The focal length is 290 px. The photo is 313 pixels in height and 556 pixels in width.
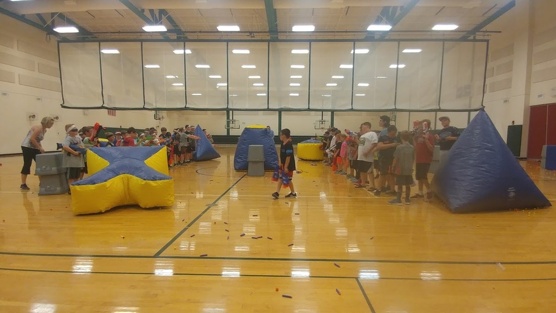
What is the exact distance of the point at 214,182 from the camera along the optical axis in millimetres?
7406

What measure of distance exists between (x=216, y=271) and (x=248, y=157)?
20.3ft

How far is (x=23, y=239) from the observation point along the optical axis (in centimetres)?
336

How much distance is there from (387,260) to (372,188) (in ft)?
12.3

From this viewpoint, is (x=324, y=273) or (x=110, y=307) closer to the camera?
(x=110, y=307)

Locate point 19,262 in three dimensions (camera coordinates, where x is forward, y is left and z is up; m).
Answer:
(2.78, 2.48, -1.01)

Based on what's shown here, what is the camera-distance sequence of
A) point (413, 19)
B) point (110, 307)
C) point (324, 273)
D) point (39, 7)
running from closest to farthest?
point (110, 307), point (324, 273), point (39, 7), point (413, 19)

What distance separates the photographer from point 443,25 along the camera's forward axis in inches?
494

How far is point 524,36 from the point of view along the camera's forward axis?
13383 mm

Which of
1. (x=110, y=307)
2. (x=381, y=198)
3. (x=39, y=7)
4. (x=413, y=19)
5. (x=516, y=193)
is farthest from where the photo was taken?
(x=413, y=19)

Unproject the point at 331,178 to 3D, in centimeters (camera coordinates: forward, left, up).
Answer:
(838, -155, -63)

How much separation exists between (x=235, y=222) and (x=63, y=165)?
3988mm

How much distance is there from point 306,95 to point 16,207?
10355 millimetres

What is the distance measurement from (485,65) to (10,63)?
2096 cm

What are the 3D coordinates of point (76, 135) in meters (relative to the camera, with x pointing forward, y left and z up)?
(5.70, 3.97, 0.40)

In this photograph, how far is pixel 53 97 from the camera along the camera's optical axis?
1586 centimetres

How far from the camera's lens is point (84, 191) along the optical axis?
4.19 metres

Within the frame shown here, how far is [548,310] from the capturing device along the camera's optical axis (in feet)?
6.72

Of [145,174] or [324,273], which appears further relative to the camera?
[145,174]

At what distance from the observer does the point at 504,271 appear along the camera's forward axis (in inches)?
104

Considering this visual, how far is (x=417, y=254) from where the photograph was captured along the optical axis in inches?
118

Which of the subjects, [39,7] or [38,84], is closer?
[39,7]

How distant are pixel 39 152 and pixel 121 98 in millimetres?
6587
